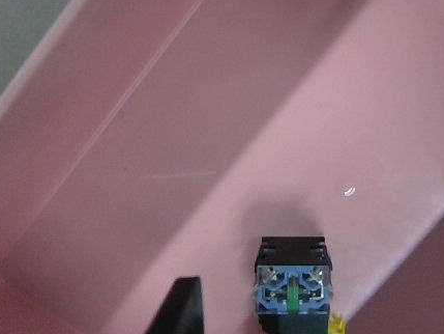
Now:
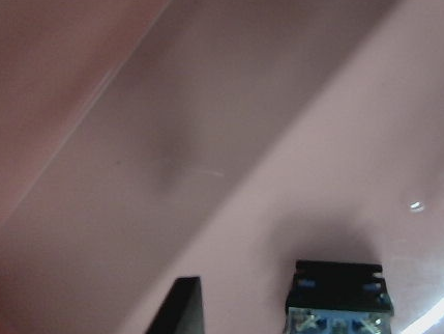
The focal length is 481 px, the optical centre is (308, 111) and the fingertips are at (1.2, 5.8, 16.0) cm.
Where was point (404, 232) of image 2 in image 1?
[340, 212]
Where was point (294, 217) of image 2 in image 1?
[259, 203]
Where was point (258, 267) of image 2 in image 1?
[233, 241]
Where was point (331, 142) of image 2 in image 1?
[285, 148]
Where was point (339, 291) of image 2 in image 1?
[293, 254]
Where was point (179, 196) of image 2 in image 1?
[173, 192]
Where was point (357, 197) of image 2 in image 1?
[305, 187]
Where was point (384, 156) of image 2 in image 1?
[323, 156]
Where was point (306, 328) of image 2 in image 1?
[270, 280]
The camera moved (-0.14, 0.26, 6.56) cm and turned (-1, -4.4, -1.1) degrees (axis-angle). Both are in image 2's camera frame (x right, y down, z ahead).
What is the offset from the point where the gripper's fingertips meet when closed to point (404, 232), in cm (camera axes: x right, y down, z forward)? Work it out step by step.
In image 1: (340, 212)
Lens distortion: small
Without the rotation = (340, 212) rotated by (1, 4.4, 1.1) degrees = (375, 205)
Shift in x = 375 - 404 = -29 px
Pixels from centre = 375 - 308 = 67 px
Depth = (focal length · move right - pixels from centre · move ahead) / shift = (481 · (-0.14) - 67 · 6.56) / (-29) = (-67.34 - 439.52) / (-29) = -506.86 / (-29) = 17.5 cm
Right of the camera = (x - centre x) · depth / focal length = (404 - 308) · 17.5 / 481 = 3.5 cm
Down from the camera = (y - centre y) · depth / focal length = (232 - 111) · 17.5 / 481 = 4.4 cm
From the fingertips = (right, down, depth) - fingertips = (3.5, 4.4, 17.5) - (1.2, 5.8, 16.0) = (2.3, -1.4, 1.5) cm
Between the fingers? no
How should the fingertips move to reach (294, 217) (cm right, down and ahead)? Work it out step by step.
In image 1: (259, 203)
Lens distortion: small
Without the rotation = (259, 203) rotated by (1, 4.4, 1.1) degrees = (295, 193)
Shift in y = 193 - 217 = -24 px
Pixels from centre = 193 - 111 = 82 px
Depth = (focal length · move down - pixels from centre · move ahead) / shift = (481 · 0.26 - 82 · 6.56) / (-24) = (125.06 - 537.92) / (-24) = -412.86 / (-24) = 17.2 cm
Right of the camera = (x - centre x) · depth / focal length = (294 - 308) · 17.2 / 481 = -0.5 cm
Down from the camera = (y - centre y) · depth / focal length = (217 - 111) · 17.2 / 481 = 3.8 cm
From the fingertips = (right, down, depth) - fingertips = (-0.5, 3.8, 17.2) - (1.2, 5.8, 16.0) = (-1.7, -2.0, 1.2) cm
Between the fingers? no
